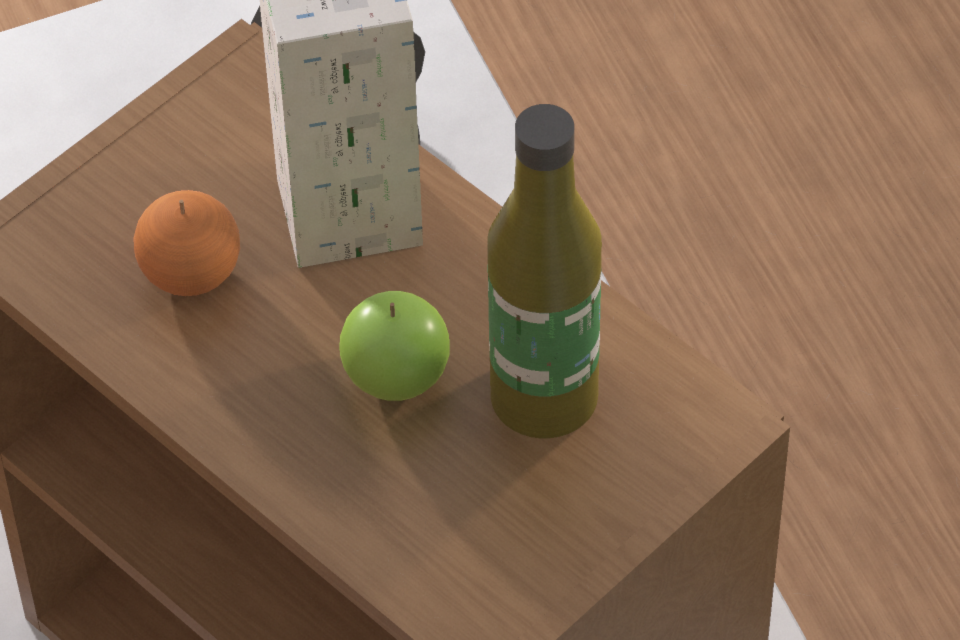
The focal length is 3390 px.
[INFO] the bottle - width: 0.06 m.
